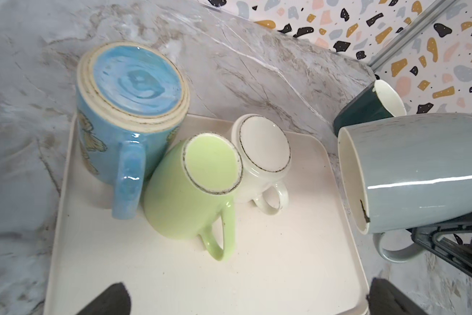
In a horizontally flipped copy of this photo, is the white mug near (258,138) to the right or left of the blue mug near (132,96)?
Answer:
Left.
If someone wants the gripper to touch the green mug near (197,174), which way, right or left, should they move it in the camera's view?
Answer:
Left.
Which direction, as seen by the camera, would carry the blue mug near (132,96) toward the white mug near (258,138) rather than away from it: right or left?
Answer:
Right.
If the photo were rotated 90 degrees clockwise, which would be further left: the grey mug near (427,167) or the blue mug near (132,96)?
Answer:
The grey mug.
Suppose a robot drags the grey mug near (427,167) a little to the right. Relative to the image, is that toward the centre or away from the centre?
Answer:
Away from the centre.
